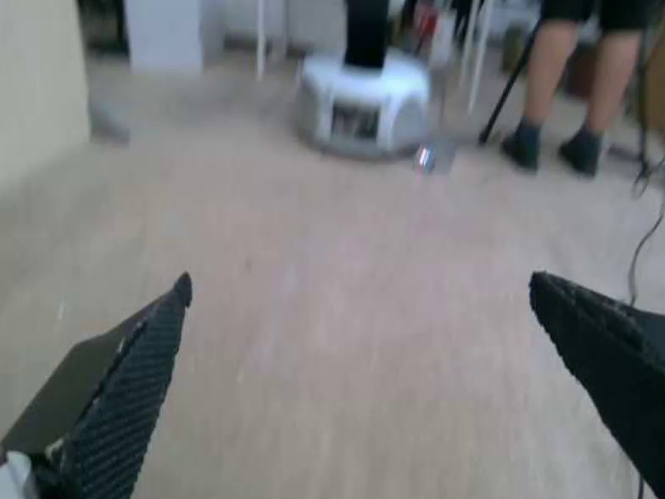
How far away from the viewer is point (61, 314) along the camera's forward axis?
2.742 feet

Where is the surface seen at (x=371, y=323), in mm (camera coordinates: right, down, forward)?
(86, 124, 924)

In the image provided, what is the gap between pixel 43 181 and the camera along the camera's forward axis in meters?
1.254

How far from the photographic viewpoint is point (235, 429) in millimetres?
695

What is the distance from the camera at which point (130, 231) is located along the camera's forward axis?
3.611 feet

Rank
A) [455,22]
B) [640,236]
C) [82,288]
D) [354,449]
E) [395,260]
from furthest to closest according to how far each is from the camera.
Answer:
[455,22], [640,236], [395,260], [82,288], [354,449]

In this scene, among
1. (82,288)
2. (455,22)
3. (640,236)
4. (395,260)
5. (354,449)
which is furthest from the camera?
(455,22)

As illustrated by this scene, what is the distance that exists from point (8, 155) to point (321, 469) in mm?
1103

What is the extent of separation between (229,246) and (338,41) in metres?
1.882

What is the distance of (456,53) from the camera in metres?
2.899

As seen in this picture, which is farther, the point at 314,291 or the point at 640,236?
the point at 640,236

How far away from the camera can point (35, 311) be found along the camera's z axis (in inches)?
32.73

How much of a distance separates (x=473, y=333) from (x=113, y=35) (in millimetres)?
2655

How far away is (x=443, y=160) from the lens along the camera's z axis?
5.491 feet

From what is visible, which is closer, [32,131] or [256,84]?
[32,131]

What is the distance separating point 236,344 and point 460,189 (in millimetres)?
981

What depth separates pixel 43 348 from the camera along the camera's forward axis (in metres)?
0.760

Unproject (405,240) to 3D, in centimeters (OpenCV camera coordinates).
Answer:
(20.8, -1.8, 120.4)

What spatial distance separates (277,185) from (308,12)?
5.023ft

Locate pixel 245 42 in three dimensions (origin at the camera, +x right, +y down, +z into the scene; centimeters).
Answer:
(-56.5, -100.6, 275.0)

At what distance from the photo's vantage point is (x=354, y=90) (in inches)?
60.54

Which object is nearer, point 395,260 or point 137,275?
point 137,275

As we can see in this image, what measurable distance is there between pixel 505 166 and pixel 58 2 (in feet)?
5.314
